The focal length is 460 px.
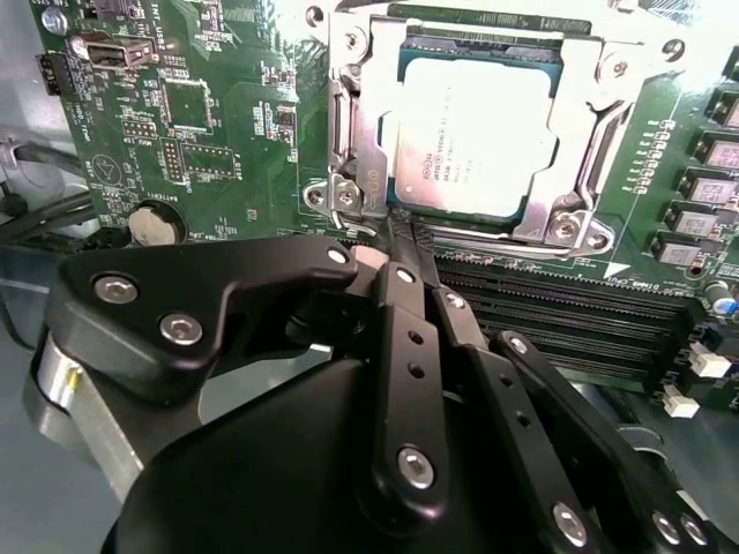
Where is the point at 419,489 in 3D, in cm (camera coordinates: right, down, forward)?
(0.7, 2.8, 6.0)

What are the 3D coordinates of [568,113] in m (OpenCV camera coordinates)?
(0.054, -0.043, 0.122)

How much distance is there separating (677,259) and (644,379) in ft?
0.172

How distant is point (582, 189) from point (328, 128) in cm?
7.9

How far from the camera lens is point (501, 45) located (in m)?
0.117

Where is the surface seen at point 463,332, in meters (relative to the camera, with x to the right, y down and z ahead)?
(0.023, 0.014, 0.110)

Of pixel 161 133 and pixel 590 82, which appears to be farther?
pixel 161 133

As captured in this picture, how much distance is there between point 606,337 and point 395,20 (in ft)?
0.413

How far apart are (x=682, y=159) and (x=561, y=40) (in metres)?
0.050

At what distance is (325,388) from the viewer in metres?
0.079

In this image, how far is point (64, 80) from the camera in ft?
0.506

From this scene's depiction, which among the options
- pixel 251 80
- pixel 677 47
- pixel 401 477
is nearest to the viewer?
pixel 401 477

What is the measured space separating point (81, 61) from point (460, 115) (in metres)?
0.127

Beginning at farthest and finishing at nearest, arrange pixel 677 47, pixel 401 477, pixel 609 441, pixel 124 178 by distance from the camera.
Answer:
pixel 124 178 → pixel 677 47 → pixel 609 441 → pixel 401 477

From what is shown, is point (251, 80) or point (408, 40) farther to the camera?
point (251, 80)

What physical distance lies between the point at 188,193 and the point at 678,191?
0.534 ft

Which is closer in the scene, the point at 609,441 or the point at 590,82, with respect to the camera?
the point at 609,441

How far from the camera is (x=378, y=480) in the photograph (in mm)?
60

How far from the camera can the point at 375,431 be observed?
0.217 ft

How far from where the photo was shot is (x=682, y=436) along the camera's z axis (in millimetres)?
163

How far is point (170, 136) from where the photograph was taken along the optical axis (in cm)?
16.0

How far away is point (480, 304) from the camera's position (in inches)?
6.57

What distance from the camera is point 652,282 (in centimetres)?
14.9
